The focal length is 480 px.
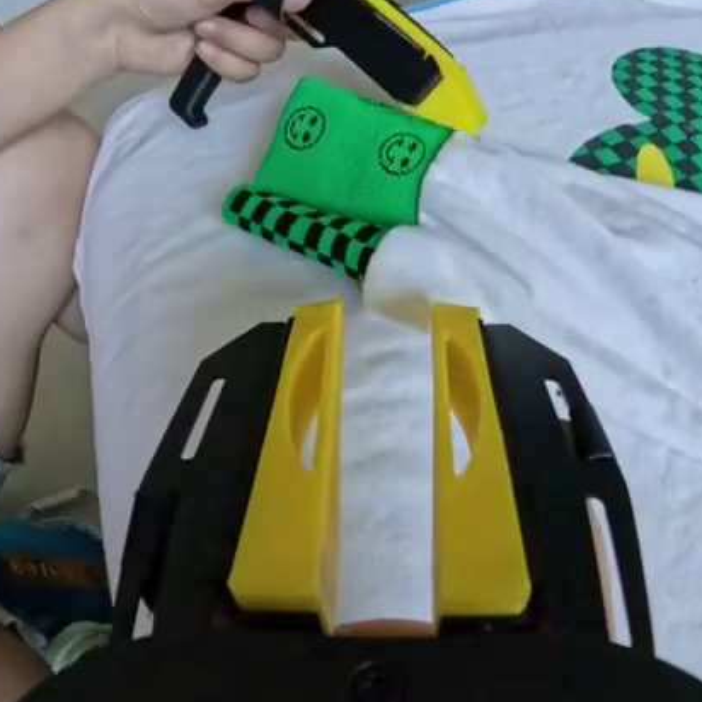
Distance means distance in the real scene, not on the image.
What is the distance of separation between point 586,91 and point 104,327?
48.1 cm

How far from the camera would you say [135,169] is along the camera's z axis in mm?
425

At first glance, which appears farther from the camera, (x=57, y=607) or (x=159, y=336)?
(x=57, y=607)

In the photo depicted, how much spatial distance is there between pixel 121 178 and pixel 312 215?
0.251m

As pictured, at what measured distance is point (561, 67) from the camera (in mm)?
397

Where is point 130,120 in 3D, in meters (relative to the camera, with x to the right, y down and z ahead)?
(-0.249, -0.249, 0.464)

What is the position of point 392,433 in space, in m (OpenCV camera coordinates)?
(0.022, 0.045, 0.260)

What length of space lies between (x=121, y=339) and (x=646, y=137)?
0.467 meters

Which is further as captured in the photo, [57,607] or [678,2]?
[57,607]

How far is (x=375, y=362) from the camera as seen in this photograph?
283 millimetres

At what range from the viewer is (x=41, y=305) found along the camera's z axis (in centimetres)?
55.0

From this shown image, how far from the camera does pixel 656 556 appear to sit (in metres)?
0.212

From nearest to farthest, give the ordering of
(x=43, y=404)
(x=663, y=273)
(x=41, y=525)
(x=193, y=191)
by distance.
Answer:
(x=663, y=273)
(x=193, y=191)
(x=41, y=525)
(x=43, y=404)

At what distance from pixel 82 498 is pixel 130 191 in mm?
969

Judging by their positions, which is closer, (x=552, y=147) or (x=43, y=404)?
(x=552, y=147)

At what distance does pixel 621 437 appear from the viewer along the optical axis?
24.1cm

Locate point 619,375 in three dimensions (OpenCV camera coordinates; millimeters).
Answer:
(155, 16, 250)

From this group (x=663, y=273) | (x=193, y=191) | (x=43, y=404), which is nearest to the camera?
(x=663, y=273)

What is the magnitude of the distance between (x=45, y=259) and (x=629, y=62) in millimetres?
711

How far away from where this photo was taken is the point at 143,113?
463mm

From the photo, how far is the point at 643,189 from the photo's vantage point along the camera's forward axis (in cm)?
29.6

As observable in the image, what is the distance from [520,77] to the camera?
0.399m

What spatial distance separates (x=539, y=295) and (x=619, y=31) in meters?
0.409
